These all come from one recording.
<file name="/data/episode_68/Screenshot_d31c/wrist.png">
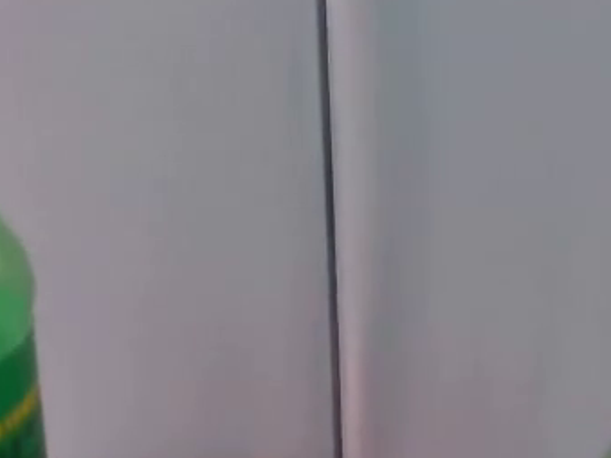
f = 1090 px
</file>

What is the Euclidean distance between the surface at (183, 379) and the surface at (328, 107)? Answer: About 11.6 cm, straight-line.
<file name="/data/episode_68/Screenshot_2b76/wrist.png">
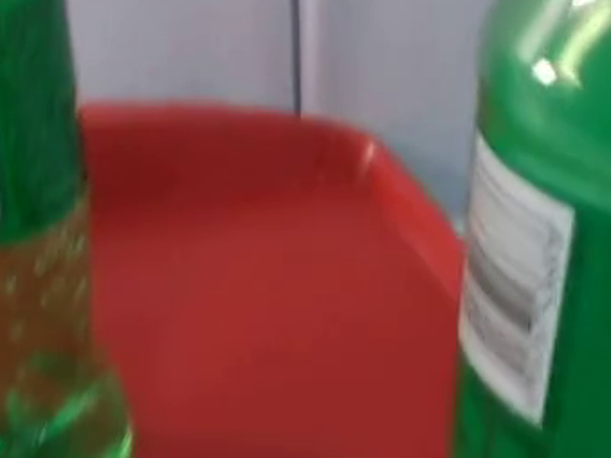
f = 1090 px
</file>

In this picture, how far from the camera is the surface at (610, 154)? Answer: It's about 12.4 cm away.
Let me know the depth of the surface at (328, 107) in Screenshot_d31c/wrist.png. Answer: 35.3 cm from the camera.
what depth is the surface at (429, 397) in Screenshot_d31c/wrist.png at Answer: I'd estimate 37.0 cm.
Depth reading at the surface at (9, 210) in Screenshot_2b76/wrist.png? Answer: It's about 22.5 cm away.
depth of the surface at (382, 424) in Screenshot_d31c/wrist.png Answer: It's 37.9 cm away.
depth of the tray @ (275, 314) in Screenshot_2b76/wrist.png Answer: 36.8 cm, roughly.
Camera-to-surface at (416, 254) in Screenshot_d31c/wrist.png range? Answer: Close to 35.7 cm.
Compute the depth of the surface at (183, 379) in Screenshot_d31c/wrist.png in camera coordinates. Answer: Its depth is about 40.0 cm.
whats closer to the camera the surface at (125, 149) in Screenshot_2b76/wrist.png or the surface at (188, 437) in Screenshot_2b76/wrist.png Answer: That would be the surface at (188, 437) in Screenshot_2b76/wrist.png.
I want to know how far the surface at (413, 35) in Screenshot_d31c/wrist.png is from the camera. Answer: Approximately 33.6 cm.
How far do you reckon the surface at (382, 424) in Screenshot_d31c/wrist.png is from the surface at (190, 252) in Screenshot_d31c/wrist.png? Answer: 8.9 cm or so.
